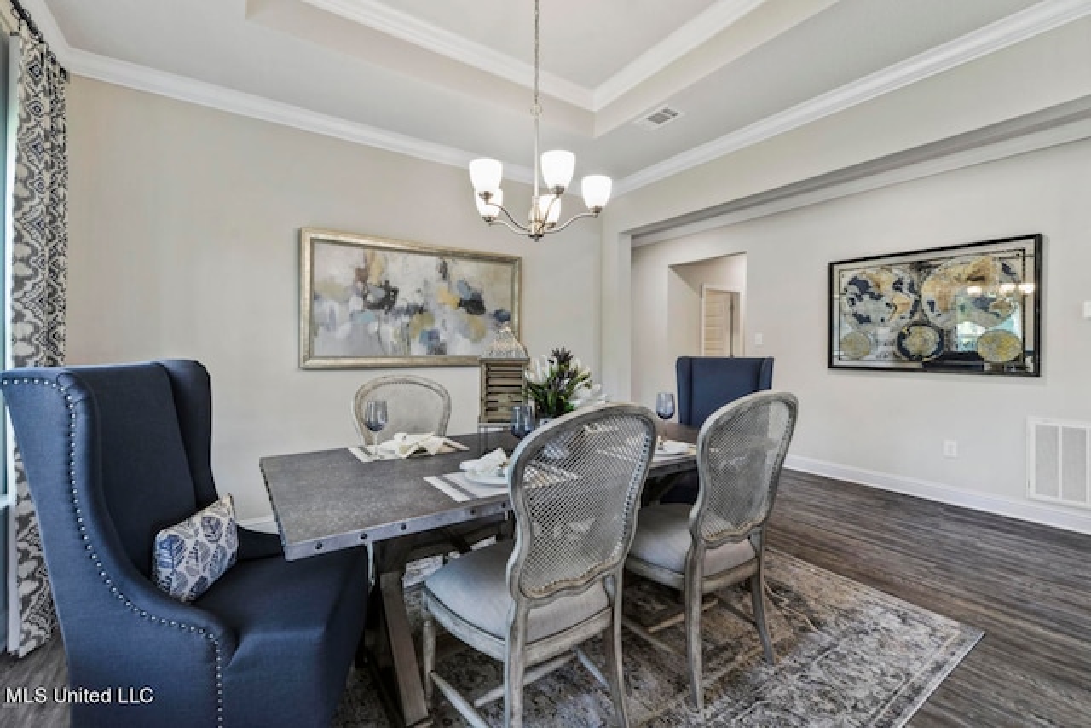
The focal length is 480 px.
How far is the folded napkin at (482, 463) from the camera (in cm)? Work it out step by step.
Edge pixels: (461, 470), (506, 453)
Real span ~ 16.3 cm
Span in pixels = sqrt((506 - 461)**2 + (470 - 453)**2) = 48 px
Depth = focal length * real span / span in pixels = 480 * 16.3 / 48 = 163.0 cm
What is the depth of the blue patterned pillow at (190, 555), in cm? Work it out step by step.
Edge pixels: (229, 495), (172, 598)
Real span ~ 33.2 cm
Span in pixels = sqrt((229 - 172)**2 + (598 - 495)**2) = 118 px
Depth = focal length * real span / span in pixels = 480 * 33.2 / 118 = 135.1 cm
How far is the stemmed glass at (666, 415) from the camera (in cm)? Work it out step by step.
Edge pixels: (663, 392), (663, 449)
Real span ~ 26.3 cm
Span in pixels = 449 - 392 = 57 px
Depth = focal length * real span / span in pixels = 480 * 26.3 / 57 = 221.5 cm
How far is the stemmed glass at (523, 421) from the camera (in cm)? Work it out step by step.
Edge pixels: (522, 403), (522, 439)
Real span ~ 13.4 cm
Span in pixels = 439 - 403 = 36 px
Depth = focal length * real span / span in pixels = 480 * 13.4 / 36 = 178.7 cm
